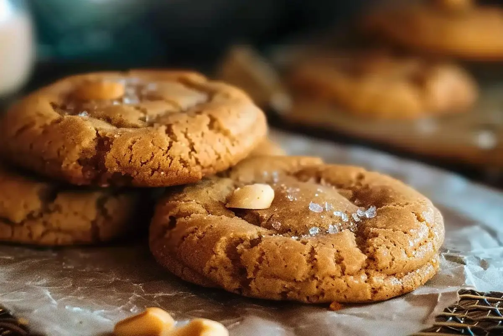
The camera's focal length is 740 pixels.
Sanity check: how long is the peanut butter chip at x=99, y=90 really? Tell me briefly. close to 1.4 cm
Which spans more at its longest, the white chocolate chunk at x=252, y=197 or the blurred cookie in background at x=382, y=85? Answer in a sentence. The blurred cookie in background comes out bigger.
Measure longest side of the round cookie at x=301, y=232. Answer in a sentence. It's 7.3 cm long.
